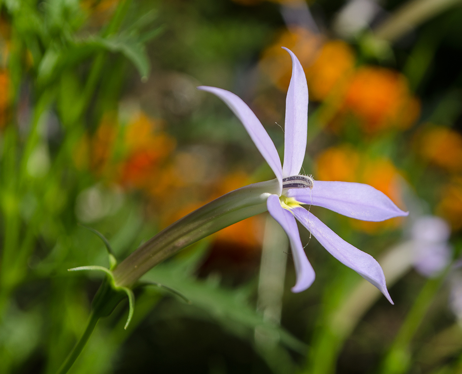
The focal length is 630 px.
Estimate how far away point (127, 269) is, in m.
0.09
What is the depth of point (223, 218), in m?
0.08
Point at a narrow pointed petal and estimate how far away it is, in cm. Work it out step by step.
Position in the image: (295, 119)
Edge pixels: (291, 51), (291, 175)
Apparent span = 175 − 51 = 124 px
True span ≈ 1.6 cm
Distance = focal length × true span / apparent span = 630 × 1.6 / 124 = 8.1 cm
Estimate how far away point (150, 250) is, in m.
0.08
